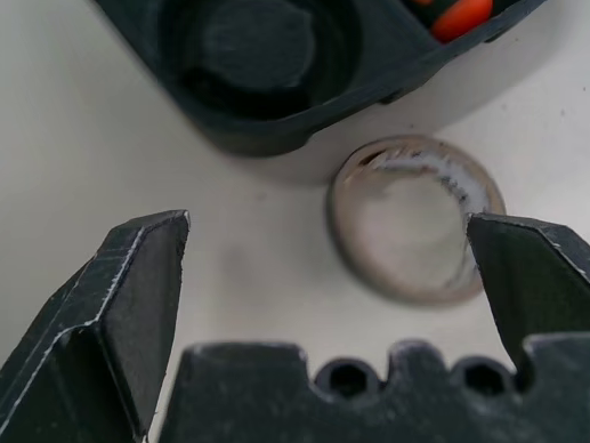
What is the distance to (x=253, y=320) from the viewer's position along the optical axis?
130 mm

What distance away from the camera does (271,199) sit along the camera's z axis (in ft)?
0.454

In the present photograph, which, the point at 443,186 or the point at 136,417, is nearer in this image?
the point at 136,417

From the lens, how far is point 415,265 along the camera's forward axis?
133 millimetres

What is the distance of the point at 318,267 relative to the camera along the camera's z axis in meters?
0.137

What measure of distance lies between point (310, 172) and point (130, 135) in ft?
0.182

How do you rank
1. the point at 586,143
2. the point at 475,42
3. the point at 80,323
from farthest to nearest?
the point at 586,143
the point at 475,42
the point at 80,323

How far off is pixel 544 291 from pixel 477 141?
0.287 feet

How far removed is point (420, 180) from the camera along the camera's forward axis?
0.139 meters

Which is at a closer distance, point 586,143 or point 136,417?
point 136,417

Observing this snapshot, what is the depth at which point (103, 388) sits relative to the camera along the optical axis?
2.53 inches

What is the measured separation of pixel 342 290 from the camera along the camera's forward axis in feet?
0.448

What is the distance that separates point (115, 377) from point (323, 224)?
0.086m

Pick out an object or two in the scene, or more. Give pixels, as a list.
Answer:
- ring (417, 219)

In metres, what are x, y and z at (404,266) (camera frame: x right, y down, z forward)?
(0.032, 0.013, 0.132)

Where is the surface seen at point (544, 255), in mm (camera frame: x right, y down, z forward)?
(41, 6, 75)

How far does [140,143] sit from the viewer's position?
0.136 meters
